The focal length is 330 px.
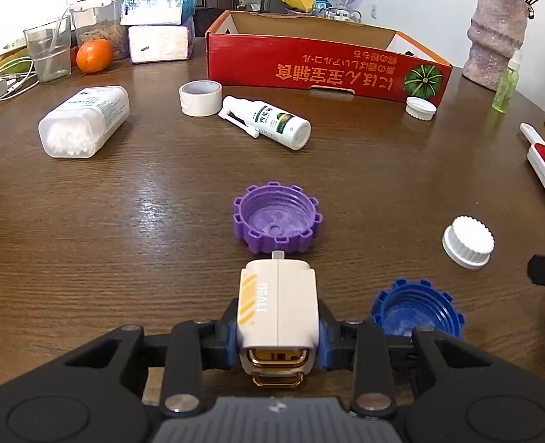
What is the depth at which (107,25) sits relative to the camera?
1.428ft

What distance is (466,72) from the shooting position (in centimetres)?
60.8

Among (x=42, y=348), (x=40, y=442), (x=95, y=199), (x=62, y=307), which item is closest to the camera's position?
(x=40, y=442)

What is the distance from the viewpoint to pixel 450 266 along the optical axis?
0.662ft

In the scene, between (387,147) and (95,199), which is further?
(387,147)

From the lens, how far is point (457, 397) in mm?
54

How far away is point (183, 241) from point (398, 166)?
7.96 inches

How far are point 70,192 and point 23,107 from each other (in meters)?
0.28

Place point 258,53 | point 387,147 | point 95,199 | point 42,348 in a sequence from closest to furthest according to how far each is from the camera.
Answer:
point 42,348, point 95,199, point 387,147, point 258,53

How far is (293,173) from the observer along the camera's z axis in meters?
0.26

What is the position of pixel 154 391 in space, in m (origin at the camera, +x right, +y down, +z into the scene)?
(-0.055, 0.079, 0.131)

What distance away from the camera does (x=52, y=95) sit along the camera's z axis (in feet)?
1.24

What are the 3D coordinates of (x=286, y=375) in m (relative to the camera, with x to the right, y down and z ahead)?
(0.005, 0.062, 0.123)

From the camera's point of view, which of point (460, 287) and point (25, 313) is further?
point (460, 287)

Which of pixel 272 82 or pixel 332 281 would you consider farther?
pixel 272 82

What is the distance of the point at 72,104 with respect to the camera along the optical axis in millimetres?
254

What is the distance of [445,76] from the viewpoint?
1.215ft

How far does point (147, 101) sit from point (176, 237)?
0.23 meters

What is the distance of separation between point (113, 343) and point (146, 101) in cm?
33.5

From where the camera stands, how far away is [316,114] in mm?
347

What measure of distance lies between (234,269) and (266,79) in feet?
0.93

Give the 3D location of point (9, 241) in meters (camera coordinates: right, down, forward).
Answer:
(-0.197, 0.014, 0.187)

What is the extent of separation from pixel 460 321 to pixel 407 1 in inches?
66.59
